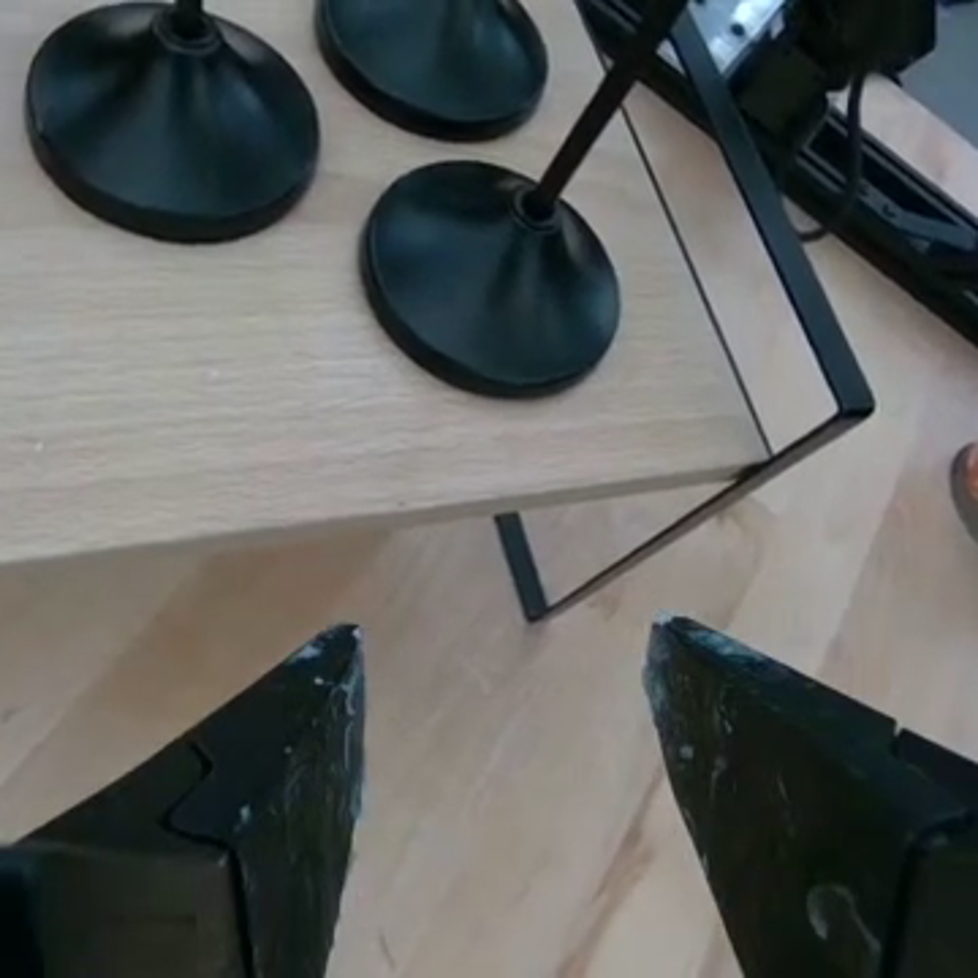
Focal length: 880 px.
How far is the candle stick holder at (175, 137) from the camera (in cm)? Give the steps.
Real size ~ 6.7 cm
Edges: (28, 120), (316, 120)
Size in the image = 316 - 28 = 288 px
Depth = focal length * real size / size in the image = 880 * 6.7 / 288 = 20.5 cm
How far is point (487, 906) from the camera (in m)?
0.308
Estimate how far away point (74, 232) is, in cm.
19.7
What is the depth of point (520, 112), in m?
0.249
